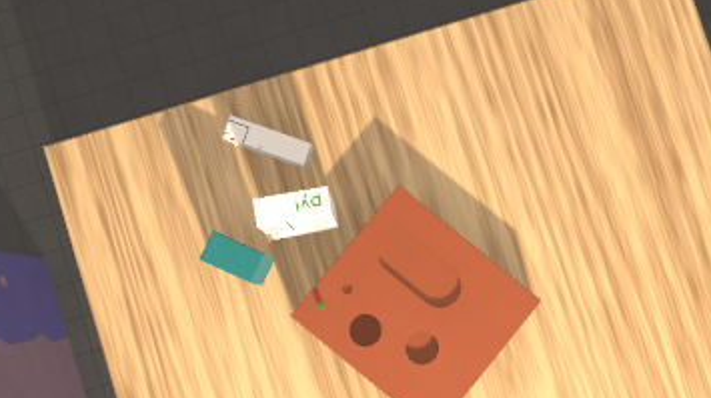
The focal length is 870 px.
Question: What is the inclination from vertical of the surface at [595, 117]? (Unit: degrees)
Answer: roughly 90 degrees

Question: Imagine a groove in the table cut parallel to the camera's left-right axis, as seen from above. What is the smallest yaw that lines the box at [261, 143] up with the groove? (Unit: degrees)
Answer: roughly 20 degrees

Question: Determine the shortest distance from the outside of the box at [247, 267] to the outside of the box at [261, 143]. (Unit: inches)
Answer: roughly 3.2 inches

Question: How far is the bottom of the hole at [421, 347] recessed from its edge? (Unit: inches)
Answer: roughly 0.3 inches

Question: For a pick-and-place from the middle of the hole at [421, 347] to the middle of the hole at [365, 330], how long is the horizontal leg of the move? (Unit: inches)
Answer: roughly 1.9 inches

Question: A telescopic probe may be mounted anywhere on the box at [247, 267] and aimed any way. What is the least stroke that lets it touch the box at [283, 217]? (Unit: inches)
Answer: roughly 0.6 inches

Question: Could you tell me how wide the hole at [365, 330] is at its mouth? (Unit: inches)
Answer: roughly 1.1 inches

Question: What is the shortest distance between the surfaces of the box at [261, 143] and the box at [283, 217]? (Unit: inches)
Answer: roughly 1.4 inches

